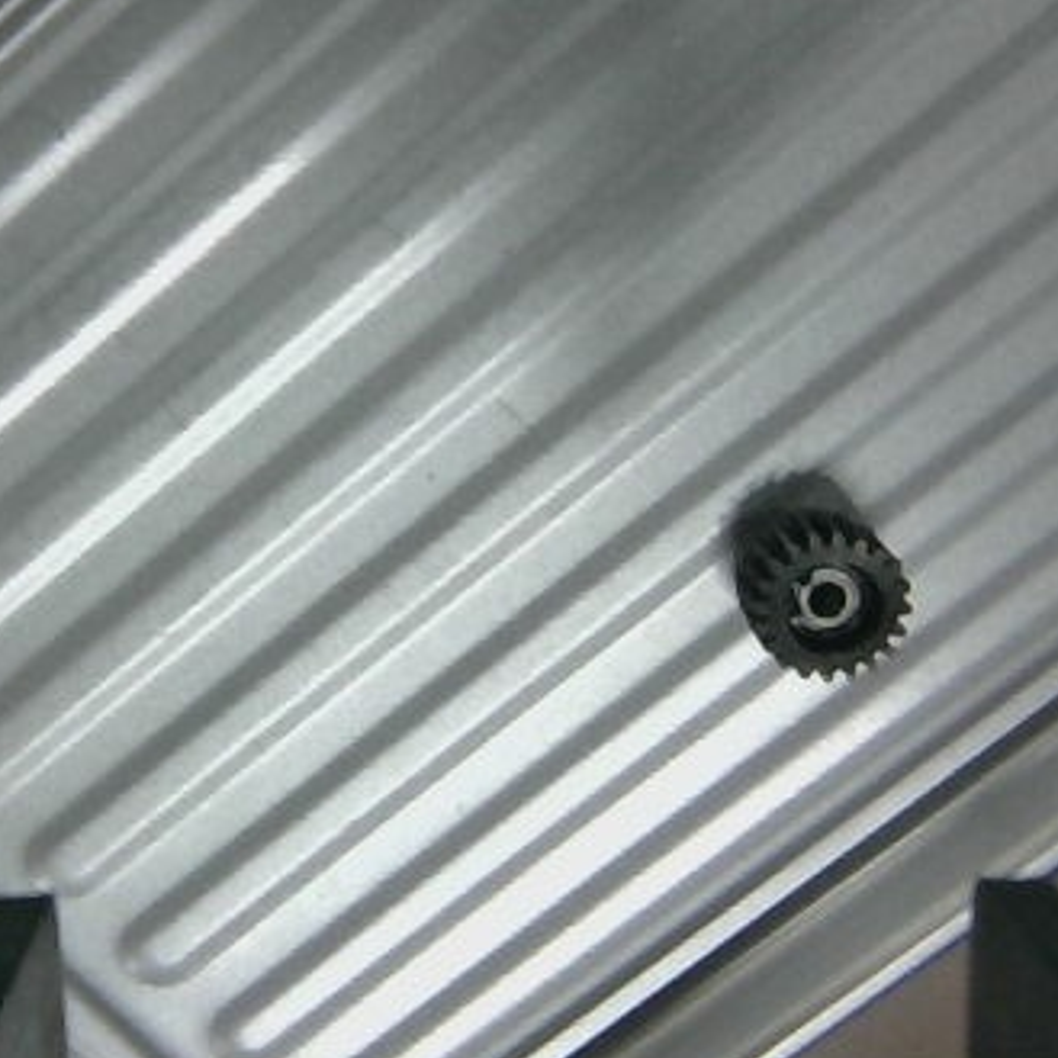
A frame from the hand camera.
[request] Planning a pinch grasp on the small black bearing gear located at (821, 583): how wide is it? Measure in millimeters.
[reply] 26 mm
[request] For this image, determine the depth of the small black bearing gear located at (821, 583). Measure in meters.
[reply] 0.201 m
